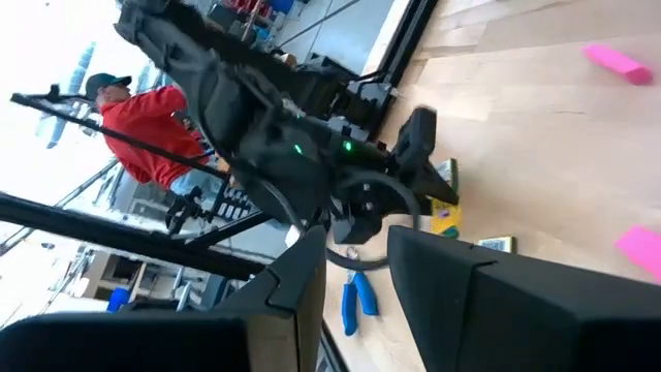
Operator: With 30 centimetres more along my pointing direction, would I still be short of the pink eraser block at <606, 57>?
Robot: nope
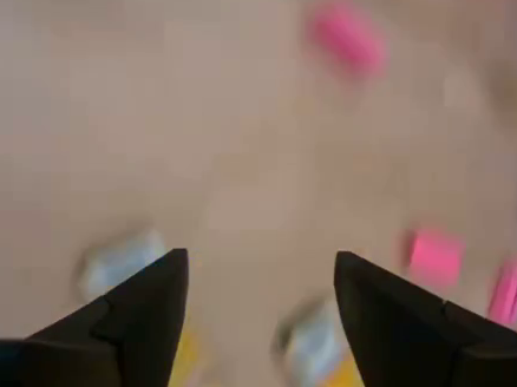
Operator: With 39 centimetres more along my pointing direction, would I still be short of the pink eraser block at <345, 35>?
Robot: nope
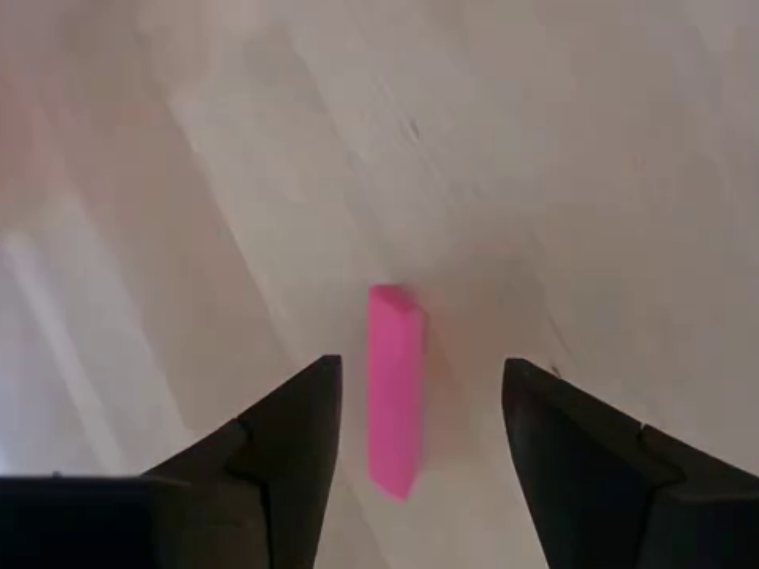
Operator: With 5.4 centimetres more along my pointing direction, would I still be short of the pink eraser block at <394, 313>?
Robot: nope
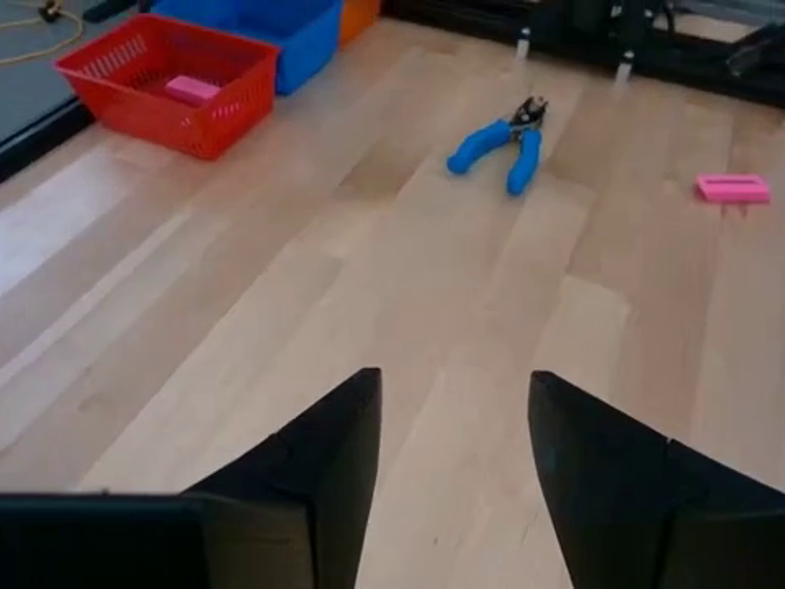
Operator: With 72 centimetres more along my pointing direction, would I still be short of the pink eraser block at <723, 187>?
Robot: nope
